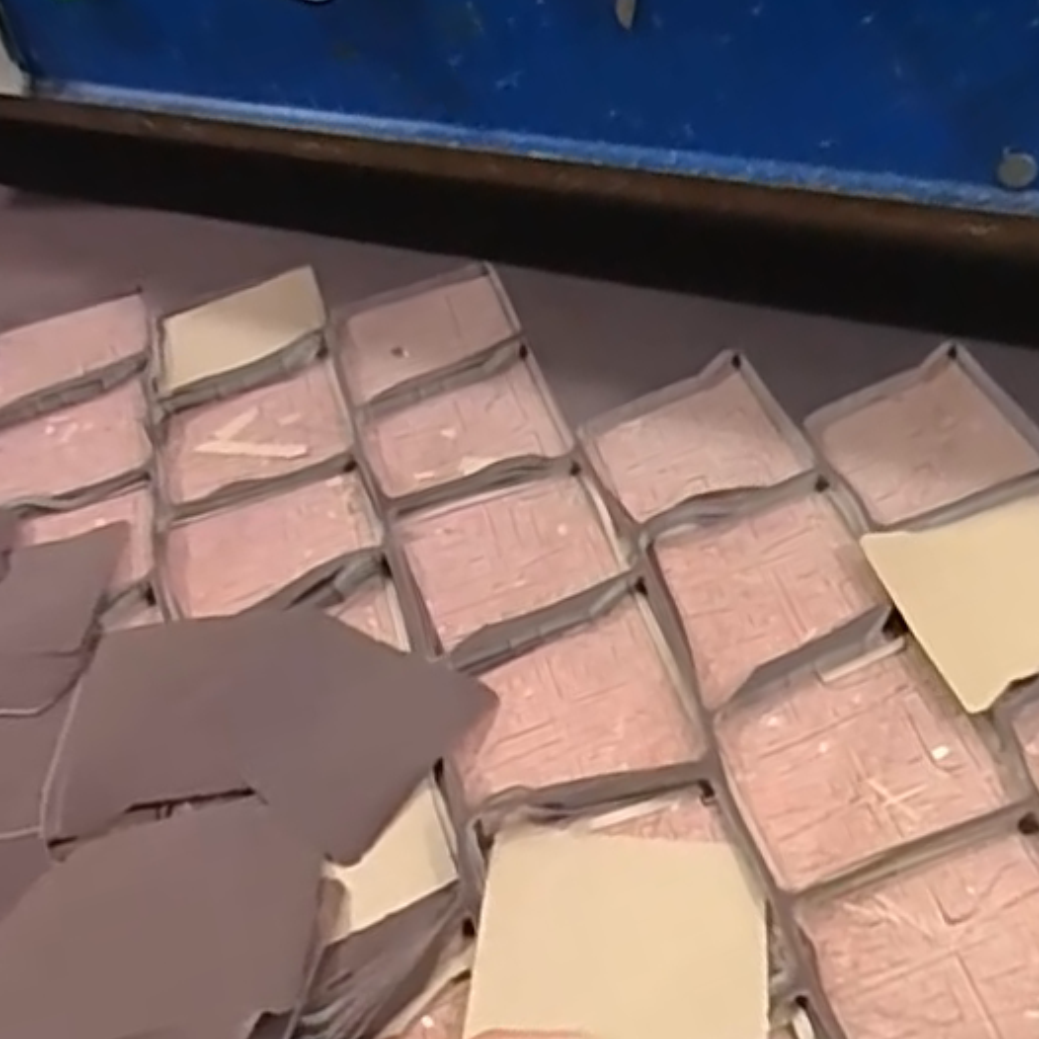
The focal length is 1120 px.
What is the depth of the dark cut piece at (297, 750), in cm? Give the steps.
Edge pixels: (79, 685), (489, 720)
Actual size ≈ 18.8 cm
Size in pixels = √((489 - 79)² + (720 - 685)²) = 411 px
Depth = focal length · actual size / size in pixels = 1120 · 18.8 / 411 = 51.2 cm
